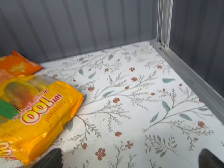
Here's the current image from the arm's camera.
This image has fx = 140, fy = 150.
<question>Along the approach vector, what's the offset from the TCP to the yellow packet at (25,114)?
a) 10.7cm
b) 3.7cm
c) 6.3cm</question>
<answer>a</answer>
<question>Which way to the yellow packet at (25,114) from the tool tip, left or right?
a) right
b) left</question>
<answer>b</answer>
